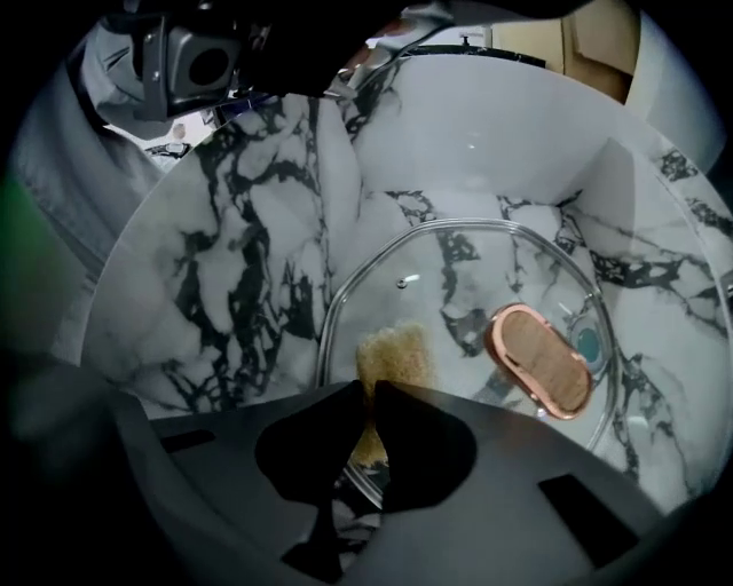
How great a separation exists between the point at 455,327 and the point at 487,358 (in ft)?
0.129

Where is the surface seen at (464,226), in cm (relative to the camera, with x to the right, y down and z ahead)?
(11.4, -8.5, 18.3)

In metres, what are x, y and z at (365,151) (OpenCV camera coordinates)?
(-0.004, -0.189, 0.185)

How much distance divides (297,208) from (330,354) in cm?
13.0

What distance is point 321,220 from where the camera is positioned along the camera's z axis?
146mm

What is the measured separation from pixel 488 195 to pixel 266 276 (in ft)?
0.928

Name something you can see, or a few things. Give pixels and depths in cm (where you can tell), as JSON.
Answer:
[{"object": "teal drain", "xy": [585, 341]}, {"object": "tan sponge", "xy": [392, 356], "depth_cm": 12.4}, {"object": "glass pot lid", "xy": [457, 287]}, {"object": "marble sink", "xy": [219, 274], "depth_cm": 6.9}]

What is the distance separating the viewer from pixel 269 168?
3.35 inches

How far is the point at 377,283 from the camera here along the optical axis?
0.179 meters

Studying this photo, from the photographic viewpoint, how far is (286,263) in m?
0.114

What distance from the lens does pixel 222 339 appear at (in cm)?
7.2

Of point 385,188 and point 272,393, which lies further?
point 385,188

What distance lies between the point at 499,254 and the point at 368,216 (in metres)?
0.169

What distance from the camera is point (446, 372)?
0.133m

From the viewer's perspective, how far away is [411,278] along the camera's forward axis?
0.173m

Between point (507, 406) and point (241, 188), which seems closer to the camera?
point (241, 188)

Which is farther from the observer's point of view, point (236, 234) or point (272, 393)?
point (272, 393)

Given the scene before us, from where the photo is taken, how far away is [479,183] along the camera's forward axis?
187 millimetres
